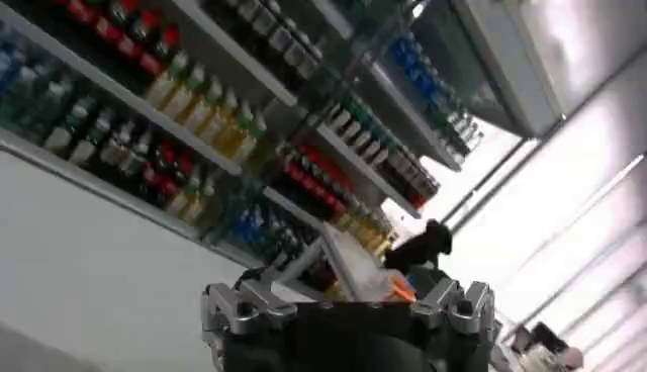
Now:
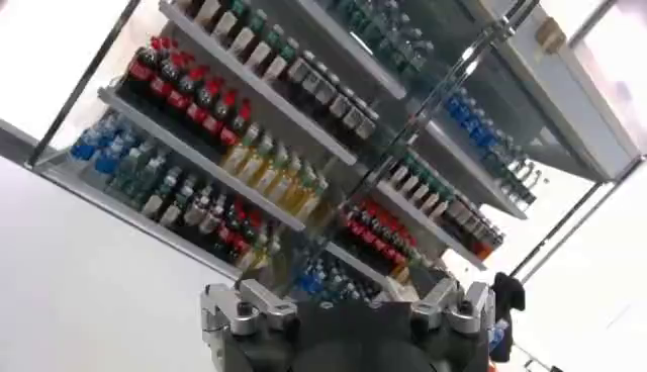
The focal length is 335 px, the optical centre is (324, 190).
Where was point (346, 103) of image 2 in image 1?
[287, 37]
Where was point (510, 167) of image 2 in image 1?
[449, 119]
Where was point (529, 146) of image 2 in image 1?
[468, 99]
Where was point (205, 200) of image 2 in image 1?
[126, 137]
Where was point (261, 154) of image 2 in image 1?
[190, 87]
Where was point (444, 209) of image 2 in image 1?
[384, 158]
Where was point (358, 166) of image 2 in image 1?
[298, 108]
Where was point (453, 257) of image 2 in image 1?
[391, 205]
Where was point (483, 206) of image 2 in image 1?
[422, 157]
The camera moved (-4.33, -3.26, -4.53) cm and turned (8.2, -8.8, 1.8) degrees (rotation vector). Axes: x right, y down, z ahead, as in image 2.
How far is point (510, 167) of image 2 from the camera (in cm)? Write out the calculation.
Match in image 1: (449, 119)
Lens distortion: small
Without the rotation = (449, 119) rotated by (-8.2, 8.8, -1.8) degrees = (506, 160)
Shift in y = 160 − 167 = -7 px, too small to triangulate
Depth by eye ≈ 170.9 cm
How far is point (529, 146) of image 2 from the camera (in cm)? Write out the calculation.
Match in image 1: (468, 99)
Lens distortion: small
Without the rotation = (468, 99) rotated by (-8.2, 8.8, -1.8) degrees = (526, 138)
Shift in y = 138 − 146 = -8 px, too small to triangulate
Depth by eye ≈ 179.1 cm
